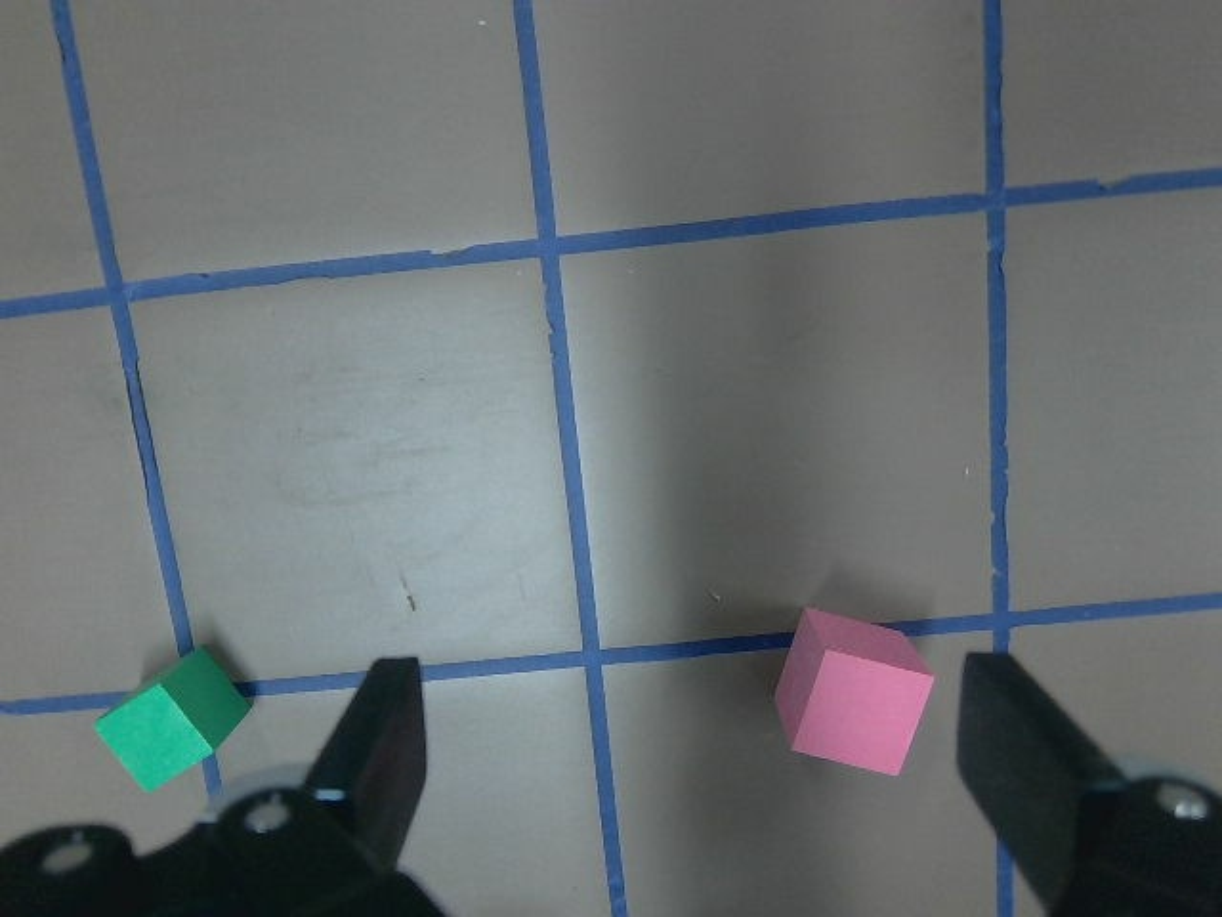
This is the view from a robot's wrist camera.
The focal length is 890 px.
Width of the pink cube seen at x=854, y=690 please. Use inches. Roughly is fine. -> 3
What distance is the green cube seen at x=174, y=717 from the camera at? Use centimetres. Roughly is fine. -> 47
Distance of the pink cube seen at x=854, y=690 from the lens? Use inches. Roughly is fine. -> 18
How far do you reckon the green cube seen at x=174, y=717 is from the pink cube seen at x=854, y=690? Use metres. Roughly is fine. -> 0.36
